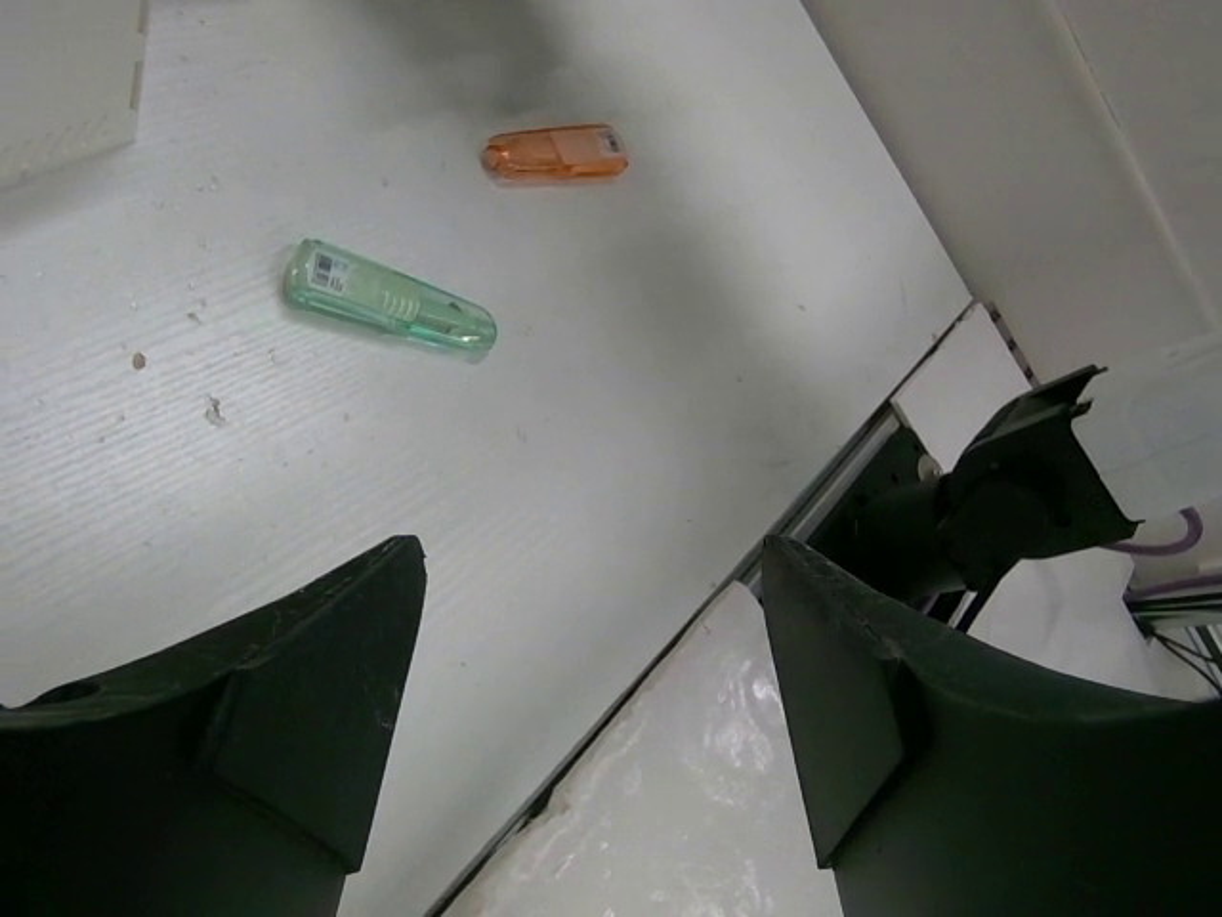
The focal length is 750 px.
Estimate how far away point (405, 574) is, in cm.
13.9
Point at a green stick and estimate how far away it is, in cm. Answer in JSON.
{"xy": [388, 304], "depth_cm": 29.2}
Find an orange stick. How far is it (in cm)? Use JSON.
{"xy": [556, 153], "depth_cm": 36.8}
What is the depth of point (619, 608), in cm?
33.1
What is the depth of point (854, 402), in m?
0.479
